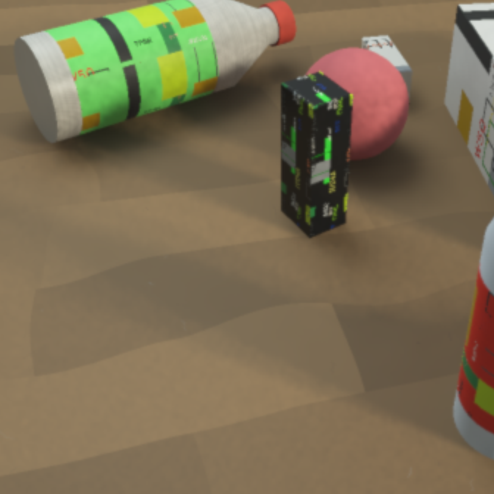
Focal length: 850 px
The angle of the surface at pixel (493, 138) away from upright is 0 deg.
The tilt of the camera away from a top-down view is 49 deg.
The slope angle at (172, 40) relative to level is 48 deg.
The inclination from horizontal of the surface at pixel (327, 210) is 90 deg.
